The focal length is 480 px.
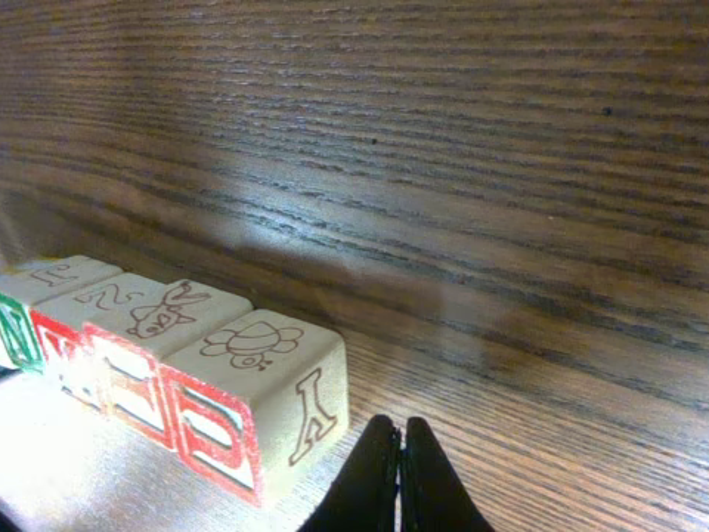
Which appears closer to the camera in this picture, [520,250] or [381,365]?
[520,250]

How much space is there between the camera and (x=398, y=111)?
9.1 centimetres

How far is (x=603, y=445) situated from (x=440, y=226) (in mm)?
52

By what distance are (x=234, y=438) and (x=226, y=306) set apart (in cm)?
3.9

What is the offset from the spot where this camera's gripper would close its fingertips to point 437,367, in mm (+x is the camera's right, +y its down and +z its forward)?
(10, -12, 10)

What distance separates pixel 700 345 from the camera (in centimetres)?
7.2

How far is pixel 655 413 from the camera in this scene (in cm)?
8.0

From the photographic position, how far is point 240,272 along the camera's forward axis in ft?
0.44

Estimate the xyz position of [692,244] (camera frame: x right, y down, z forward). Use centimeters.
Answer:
(5.1, -0.3, 6.8)

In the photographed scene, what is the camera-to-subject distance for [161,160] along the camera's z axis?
0.454 ft

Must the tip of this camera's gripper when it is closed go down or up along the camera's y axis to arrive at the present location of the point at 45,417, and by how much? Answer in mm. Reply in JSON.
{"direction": "down", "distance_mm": 48}

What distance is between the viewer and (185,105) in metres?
0.12

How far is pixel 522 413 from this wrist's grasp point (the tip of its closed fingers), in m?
0.03

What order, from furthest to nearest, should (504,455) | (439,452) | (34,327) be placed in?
(34,327), (504,455), (439,452)

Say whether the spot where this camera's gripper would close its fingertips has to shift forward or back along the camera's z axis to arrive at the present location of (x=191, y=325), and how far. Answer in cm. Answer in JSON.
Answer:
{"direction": "forward", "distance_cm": 2.8}

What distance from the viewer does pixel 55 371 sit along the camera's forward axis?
148 millimetres

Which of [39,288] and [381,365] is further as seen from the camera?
[39,288]

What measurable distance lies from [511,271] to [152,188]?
108 mm

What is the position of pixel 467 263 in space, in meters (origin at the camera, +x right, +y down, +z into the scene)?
(0.022, 0.000, 0.093)

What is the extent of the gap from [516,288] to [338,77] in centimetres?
5.4

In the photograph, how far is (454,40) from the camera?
8.0 cm

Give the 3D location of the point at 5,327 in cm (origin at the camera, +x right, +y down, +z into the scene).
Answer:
(-10.9, 1.9, 15.9)

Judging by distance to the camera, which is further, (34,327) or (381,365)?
(34,327)

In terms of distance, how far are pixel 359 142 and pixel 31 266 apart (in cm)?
13.4

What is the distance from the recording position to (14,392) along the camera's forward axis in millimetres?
293

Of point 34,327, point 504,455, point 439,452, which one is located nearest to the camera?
point 439,452
